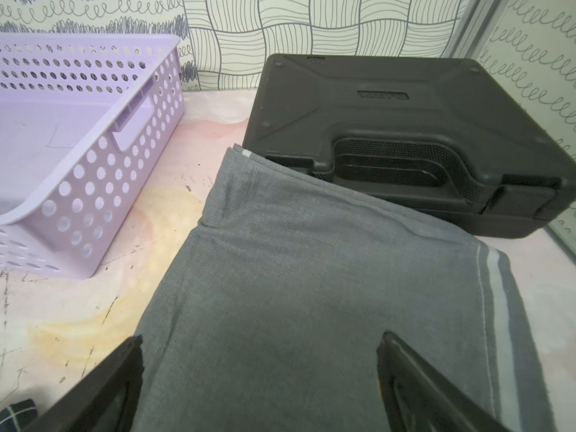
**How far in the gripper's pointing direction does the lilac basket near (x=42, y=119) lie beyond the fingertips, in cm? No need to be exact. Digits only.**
28

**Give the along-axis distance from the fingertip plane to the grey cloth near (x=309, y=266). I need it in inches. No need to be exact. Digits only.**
4

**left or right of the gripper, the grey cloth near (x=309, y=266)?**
right

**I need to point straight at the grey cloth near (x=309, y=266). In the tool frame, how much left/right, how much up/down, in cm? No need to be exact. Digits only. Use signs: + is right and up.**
4, -4

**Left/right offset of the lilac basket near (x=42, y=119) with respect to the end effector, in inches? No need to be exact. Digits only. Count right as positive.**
-11

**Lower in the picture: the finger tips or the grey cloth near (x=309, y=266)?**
the finger tips

